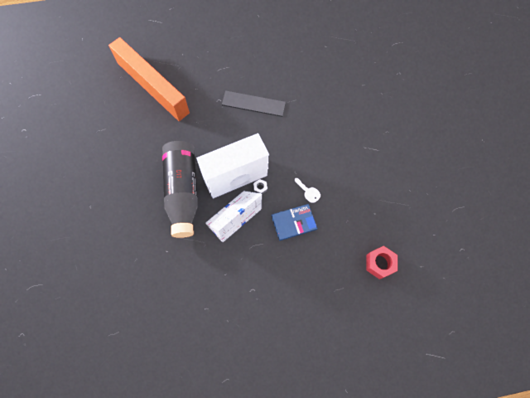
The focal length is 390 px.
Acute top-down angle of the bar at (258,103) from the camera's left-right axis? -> 11 deg
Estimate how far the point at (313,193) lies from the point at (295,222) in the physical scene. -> 5.6 centimetres
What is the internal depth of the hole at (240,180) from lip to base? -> 0.9 centimetres
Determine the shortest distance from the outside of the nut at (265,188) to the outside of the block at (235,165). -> 0.4 centimetres
